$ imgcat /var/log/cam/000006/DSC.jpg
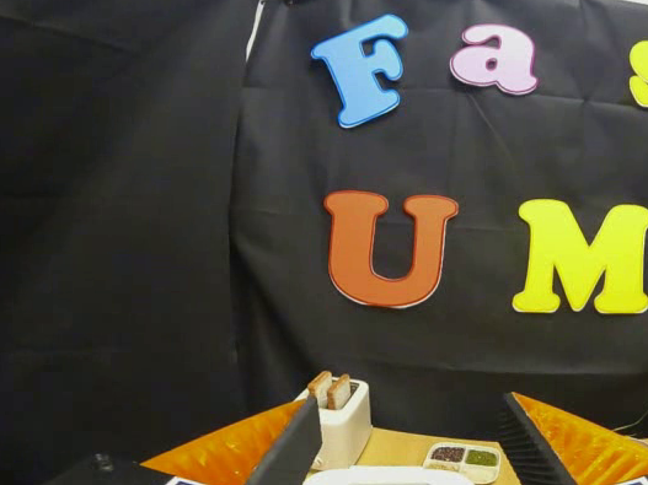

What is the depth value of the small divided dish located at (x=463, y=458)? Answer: Looking through the camera, the small divided dish located at (x=463, y=458) is about 59.7 cm away.
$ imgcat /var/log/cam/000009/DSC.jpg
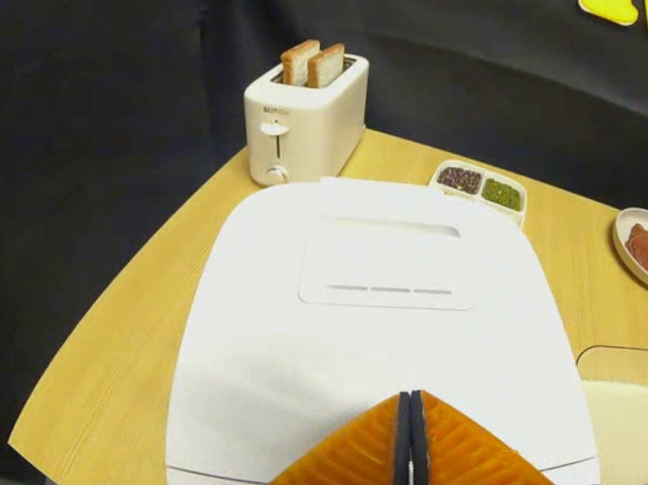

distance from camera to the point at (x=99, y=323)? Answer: The range from the camera to the point at (x=99, y=323) is 37.2 cm.
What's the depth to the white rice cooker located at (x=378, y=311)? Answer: From the viewpoint of this photo, the white rice cooker located at (x=378, y=311) is 19.7 cm away.
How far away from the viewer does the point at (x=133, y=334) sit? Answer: The distance from the camera to the point at (x=133, y=334) is 36.7 cm.
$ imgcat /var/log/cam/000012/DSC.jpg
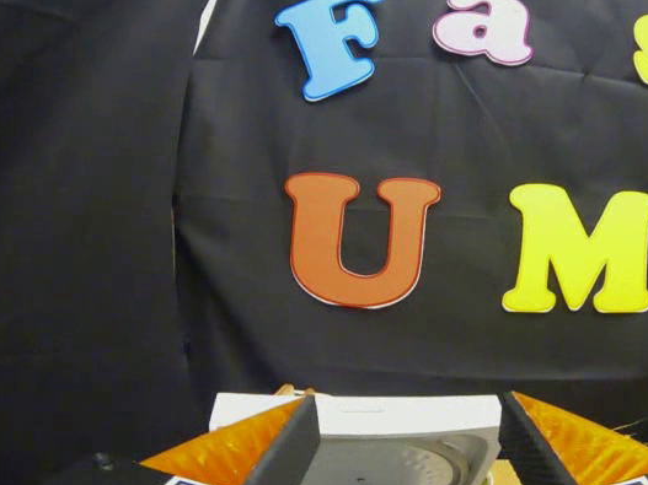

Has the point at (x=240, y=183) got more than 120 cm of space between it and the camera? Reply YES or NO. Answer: NO
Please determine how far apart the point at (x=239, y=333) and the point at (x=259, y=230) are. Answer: The vector from the point at (x=239, y=333) to the point at (x=259, y=230) has a length of 25.9 cm.
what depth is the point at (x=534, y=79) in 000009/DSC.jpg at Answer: The point at (x=534, y=79) in 000009/DSC.jpg is at a depth of 54.0 cm.
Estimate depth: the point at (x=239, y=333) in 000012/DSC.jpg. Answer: The scene depth at the point at (x=239, y=333) in 000012/DSC.jpg is 83.7 cm.
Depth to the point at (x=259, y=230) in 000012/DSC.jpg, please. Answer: The distance from the camera to the point at (x=259, y=230) in 000012/DSC.jpg is 82.9 cm.
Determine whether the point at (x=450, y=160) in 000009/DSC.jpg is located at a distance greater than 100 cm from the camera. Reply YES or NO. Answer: NO
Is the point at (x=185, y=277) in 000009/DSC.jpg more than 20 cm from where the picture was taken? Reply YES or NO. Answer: YES
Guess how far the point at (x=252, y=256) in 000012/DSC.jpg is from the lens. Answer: From the lens, the point at (x=252, y=256) in 000012/DSC.jpg is about 83.0 cm away.
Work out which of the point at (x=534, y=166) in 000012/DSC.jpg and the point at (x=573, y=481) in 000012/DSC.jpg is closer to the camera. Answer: Of the point at (x=534, y=166) in 000012/DSC.jpg and the point at (x=573, y=481) in 000012/DSC.jpg, the one in front from the camera's view is the point at (x=573, y=481) in 000012/DSC.jpg.
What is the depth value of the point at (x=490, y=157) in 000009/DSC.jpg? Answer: The camera sees the point at (x=490, y=157) in 000009/DSC.jpg at a depth of 67.1 cm.
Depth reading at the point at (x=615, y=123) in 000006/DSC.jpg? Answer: The point at (x=615, y=123) in 000006/DSC.jpg sits 71.2 cm from the camera.
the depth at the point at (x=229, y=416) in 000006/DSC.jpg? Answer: The distance between the camera and the point at (x=229, y=416) in 000006/DSC.jpg comes out to 93.7 cm.
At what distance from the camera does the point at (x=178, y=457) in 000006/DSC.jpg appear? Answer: The depth of the point at (x=178, y=457) in 000006/DSC.jpg is 9.1 cm.
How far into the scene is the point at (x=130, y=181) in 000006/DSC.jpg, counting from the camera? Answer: The z-distance from the camera to the point at (x=130, y=181) in 000006/DSC.jpg is 73.6 cm.
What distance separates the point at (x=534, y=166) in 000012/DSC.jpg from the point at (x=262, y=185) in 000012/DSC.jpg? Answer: Straight-line distance, the point at (x=534, y=166) in 000012/DSC.jpg to the point at (x=262, y=185) in 000012/DSC.jpg: 56.9 cm.
